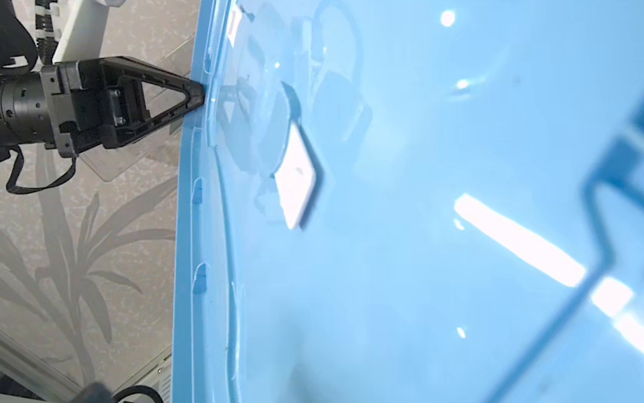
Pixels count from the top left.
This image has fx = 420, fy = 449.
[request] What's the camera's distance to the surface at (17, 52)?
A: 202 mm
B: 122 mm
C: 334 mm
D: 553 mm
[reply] C: 334 mm
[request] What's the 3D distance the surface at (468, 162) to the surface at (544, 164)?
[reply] 13 mm.
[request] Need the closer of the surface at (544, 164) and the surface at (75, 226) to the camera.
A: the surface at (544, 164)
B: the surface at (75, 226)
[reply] A: the surface at (544, 164)
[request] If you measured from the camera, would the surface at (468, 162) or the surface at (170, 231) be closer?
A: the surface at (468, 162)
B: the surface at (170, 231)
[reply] A: the surface at (468, 162)
